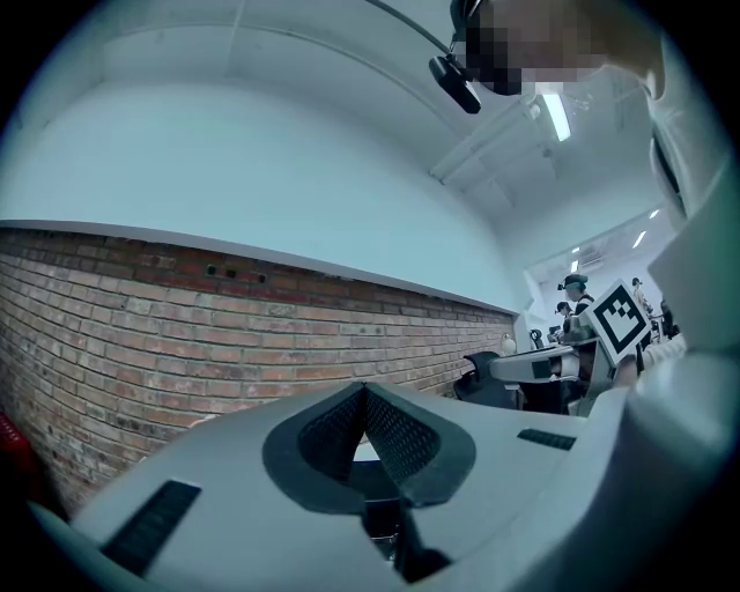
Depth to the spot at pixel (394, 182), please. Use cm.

113.8 cm

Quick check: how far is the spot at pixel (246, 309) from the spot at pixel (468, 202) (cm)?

280.1 cm

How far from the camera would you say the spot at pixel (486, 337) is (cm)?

152.9 cm

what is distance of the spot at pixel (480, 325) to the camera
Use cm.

150.8 cm

